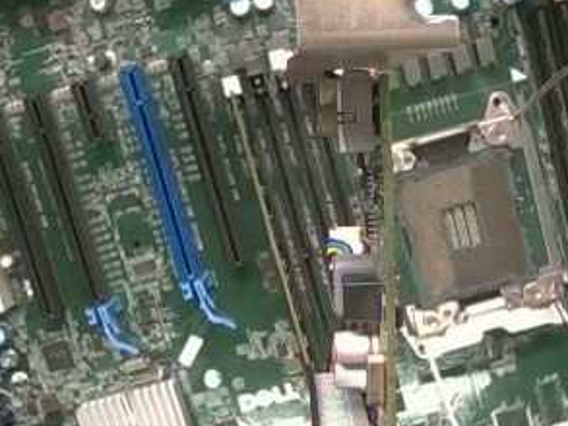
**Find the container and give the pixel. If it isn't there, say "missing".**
missing

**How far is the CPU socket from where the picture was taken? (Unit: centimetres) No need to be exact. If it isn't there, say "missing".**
32

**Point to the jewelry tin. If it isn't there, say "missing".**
missing

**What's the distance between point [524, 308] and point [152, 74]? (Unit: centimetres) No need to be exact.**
18

